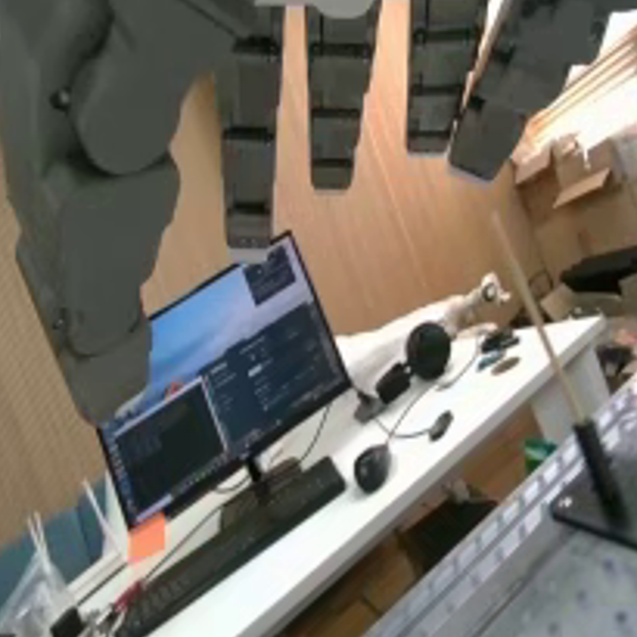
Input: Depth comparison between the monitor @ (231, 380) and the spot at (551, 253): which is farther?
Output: the spot at (551, 253)
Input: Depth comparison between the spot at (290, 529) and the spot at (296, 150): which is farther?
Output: the spot at (296, 150)
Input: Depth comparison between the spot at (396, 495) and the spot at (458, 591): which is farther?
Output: the spot at (396, 495)
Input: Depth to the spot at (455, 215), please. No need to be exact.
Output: approx. 294 centimetres
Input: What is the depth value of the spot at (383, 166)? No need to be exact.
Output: approx. 285 centimetres
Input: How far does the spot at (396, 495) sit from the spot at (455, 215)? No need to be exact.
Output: approx. 257 centimetres
